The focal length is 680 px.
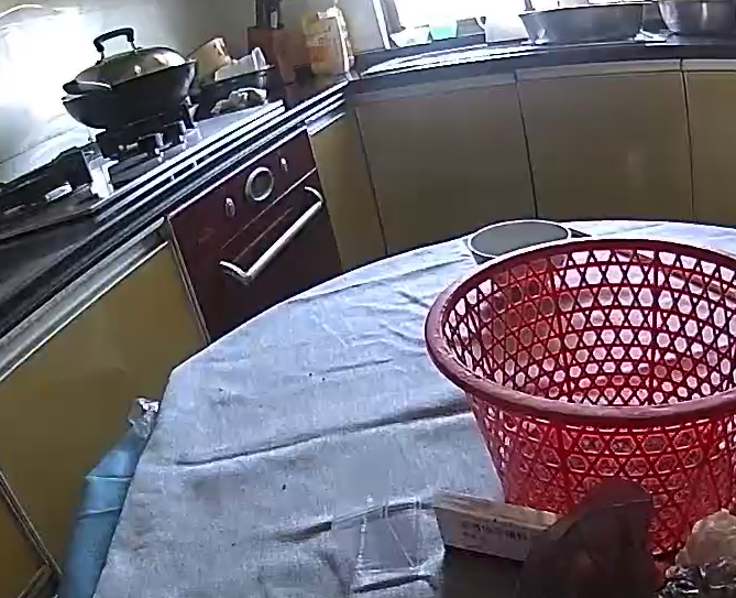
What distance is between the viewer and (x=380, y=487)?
497 millimetres

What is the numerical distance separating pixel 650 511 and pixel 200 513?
0.353 meters

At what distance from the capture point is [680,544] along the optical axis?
0.360 m

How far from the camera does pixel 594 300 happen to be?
0.499 metres

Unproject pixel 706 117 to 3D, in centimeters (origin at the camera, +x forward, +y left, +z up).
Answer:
(151.1, -84.8, 48.4)

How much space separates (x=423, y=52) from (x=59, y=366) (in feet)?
5.694

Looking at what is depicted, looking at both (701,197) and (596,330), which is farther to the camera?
(701,197)

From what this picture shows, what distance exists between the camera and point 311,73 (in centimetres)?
214.3

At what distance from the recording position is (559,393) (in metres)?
0.507

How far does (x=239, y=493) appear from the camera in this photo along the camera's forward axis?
52.1 centimetres

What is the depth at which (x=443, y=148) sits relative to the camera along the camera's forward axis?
5.682 ft

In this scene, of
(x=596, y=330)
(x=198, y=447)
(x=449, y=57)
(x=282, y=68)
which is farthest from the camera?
(x=282, y=68)

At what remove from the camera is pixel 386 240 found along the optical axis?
1.869 m

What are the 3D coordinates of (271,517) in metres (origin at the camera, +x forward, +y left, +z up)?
(0.489, 0.073, -0.164)

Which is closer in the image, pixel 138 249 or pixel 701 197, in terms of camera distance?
pixel 138 249

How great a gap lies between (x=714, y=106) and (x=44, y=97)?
1605 mm

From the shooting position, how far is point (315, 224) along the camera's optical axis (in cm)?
136.5

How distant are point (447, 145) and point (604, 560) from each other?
1532 millimetres

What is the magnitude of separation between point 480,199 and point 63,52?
1125mm

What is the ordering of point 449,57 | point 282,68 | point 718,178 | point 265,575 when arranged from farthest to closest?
point 282,68 → point 449,57 → point 718,178 → point 265,575

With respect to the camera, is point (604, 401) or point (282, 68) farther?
point (282, 68)

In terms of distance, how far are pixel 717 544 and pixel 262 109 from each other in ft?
4.131

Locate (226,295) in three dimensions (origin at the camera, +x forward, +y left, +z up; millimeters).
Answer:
(1012, 214, 7)
